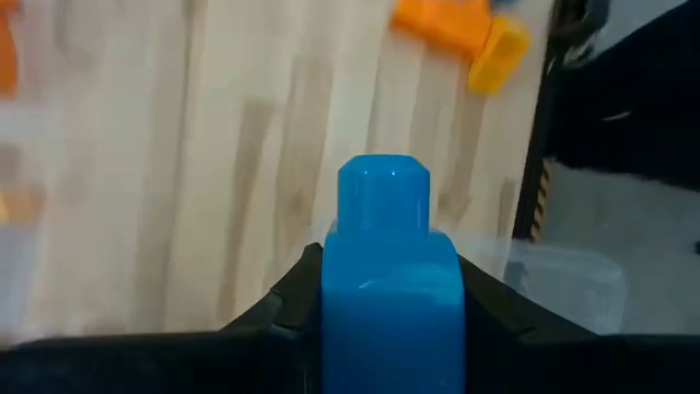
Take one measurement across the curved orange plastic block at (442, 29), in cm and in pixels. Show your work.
Real size ≈ 9.2 cm
Edges: (397, 29), (490, 29)
Size in pixels = 490 - 397 = 93 px
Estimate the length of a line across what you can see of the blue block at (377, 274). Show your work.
Real size ≈ 3.2 cm
Edges: (322, 274), (459, 274)
Size in pixels = 459 - 322 = 137 px
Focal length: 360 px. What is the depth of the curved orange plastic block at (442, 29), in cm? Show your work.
Distance from the camera = focal length · real size / size in pixels = 360 · 9.2 / 93 = 35.6 cm
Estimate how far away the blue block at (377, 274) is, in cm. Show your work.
Distance from the camera = focal length · real size / size in pixels = 360 · 3.2 / 137 = 8.4 cm
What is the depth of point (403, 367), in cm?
8.0
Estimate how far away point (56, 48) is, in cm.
32.6
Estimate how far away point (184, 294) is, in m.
0.366
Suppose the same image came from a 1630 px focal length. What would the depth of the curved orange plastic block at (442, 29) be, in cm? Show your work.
Distance from the camera = focal length · real size / size in pixels = 1630 · 9.2 / 93 = 161.2 cm
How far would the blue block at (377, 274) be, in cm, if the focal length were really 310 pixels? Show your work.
Distance from the camera = focal length · real size / size in pixels = 310 · 3.2 / 137 = 7.2 cm
